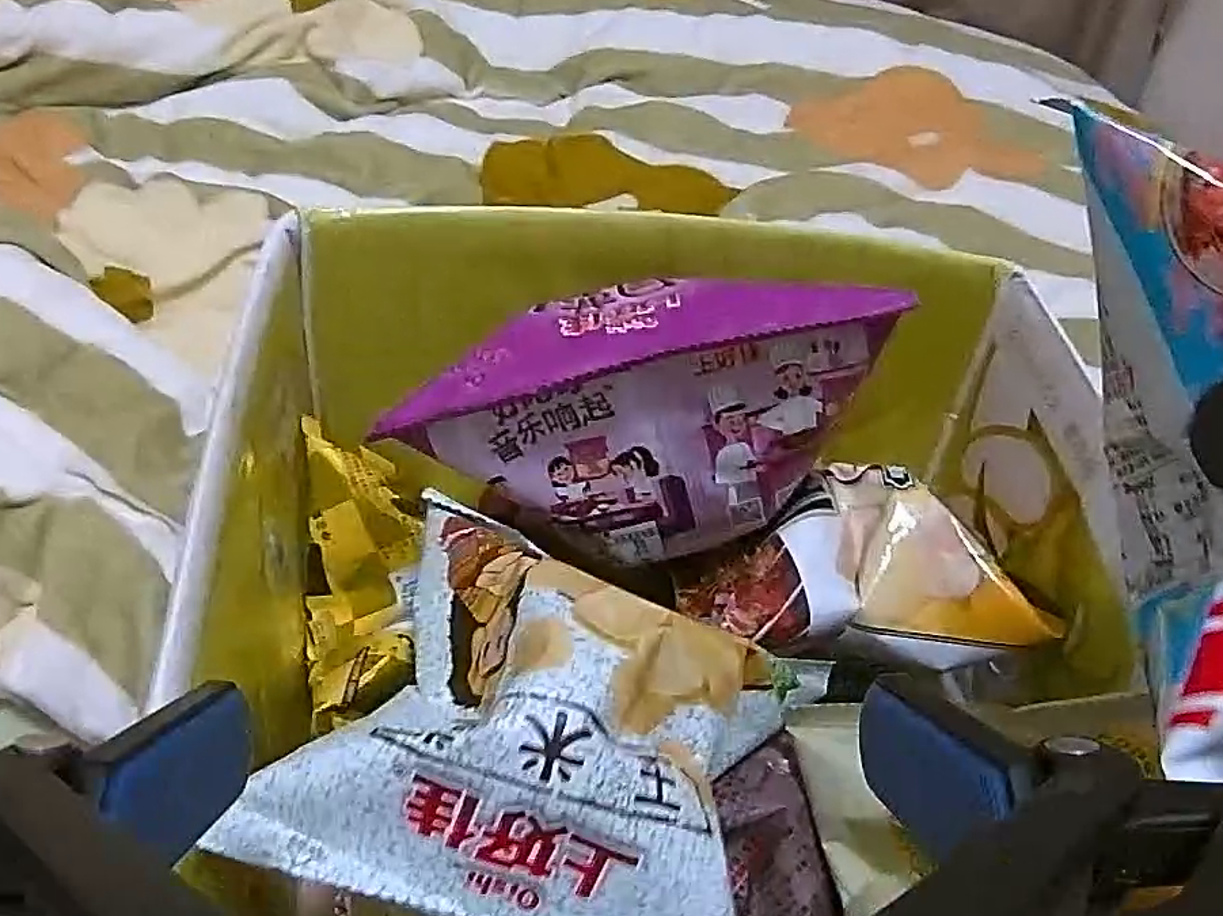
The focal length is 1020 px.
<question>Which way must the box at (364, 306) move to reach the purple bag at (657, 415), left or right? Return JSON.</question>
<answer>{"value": "right"}</answer>
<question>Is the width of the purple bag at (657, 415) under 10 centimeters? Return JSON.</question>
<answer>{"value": true}</answer>
